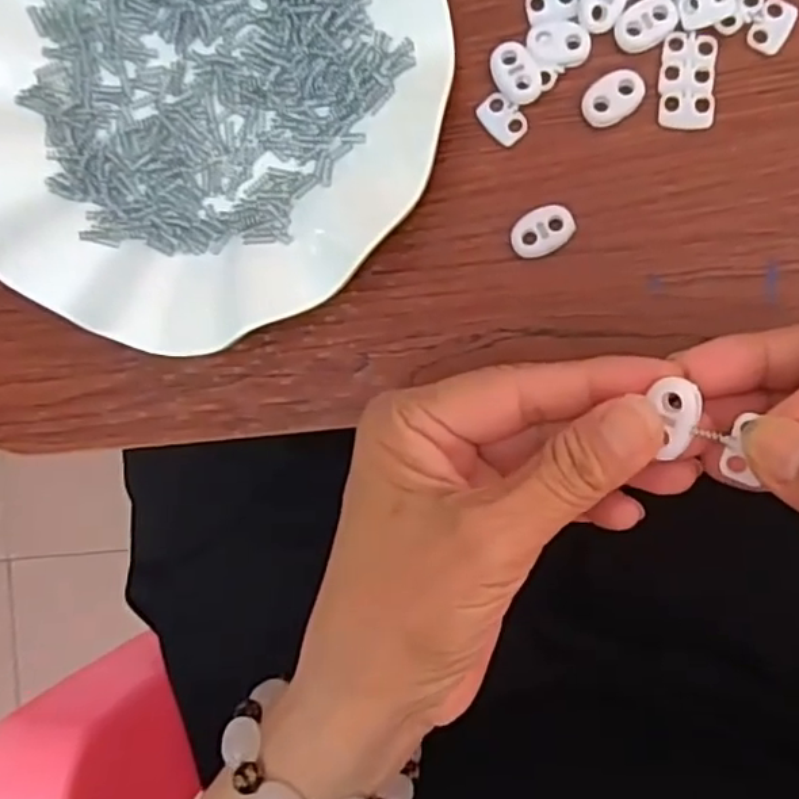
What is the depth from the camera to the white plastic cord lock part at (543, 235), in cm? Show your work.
Opposite edges: (511, 247), (573, 216)
True span across the view ≈ 2.4 cm
Span in the image = √((573 - 511)² + (247 - 216)²) = 69 px
Focal length ≈ 780 px
Distance from the camera = focal length × true span / span in the image = 780 × 2.4 / 69 = 27.1 cm
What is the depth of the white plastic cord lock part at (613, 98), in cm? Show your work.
Opposite edges: (584, 120), (641, 77)
True span across the view ≈ 2.5 cm
Span in the image = √((641 - 584)² + (120 - 77)²) = 71 px
Distance from the camera = focal length × true span / span in the image = 780 × 2.5 / 71 = 27.5 cm
